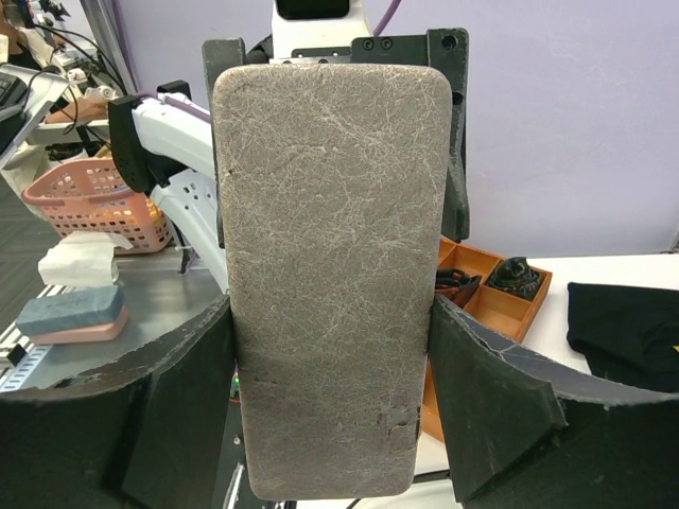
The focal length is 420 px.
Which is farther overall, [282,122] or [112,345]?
[112,345]

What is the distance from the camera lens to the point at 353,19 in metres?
0.231

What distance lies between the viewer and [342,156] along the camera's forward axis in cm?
11.2

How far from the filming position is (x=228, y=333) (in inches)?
4.90

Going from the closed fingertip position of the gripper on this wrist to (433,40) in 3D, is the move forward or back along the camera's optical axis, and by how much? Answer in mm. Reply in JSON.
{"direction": "forward", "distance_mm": 56}

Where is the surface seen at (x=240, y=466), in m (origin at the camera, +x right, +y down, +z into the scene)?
(-0.125, 0.265, 0.518)

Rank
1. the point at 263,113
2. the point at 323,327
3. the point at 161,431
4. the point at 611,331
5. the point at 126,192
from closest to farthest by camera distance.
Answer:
1. the point at 161,431
2. the point at 263,113
3. the point at 323,327
4. the point at 611,331
5. the point at 126,192

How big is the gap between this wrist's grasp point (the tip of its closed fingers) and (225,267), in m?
0.406

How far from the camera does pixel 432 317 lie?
0.136m

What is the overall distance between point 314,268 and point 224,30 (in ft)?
2.273

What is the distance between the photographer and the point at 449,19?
614 millimetres

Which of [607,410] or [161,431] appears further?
[161,431]

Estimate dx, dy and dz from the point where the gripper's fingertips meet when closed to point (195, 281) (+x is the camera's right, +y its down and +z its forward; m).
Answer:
(-0.293, 0.036, 0.700)

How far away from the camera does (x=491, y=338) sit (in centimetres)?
10.1

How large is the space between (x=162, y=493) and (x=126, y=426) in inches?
1.03

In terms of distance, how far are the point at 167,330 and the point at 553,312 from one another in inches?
26.24

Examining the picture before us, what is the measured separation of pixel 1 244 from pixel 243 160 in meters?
3.226

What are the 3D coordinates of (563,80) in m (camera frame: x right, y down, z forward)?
(0.358, -0.281, 0.654)

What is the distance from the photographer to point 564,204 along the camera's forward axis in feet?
2.590

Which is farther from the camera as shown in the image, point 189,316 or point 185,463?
point 189,316

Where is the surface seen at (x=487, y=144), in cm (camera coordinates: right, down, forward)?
(26.0, -19.6, 72.5)

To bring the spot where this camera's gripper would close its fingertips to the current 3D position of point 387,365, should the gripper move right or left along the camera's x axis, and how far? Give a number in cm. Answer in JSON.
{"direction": "right", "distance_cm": 1.8}

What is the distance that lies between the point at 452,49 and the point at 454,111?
0.039m

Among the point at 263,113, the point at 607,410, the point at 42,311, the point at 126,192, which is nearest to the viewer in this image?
the point at 607,410

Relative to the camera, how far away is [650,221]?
2.633ft

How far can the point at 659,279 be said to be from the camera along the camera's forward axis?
71.4cm

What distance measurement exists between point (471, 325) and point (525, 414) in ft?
0.142
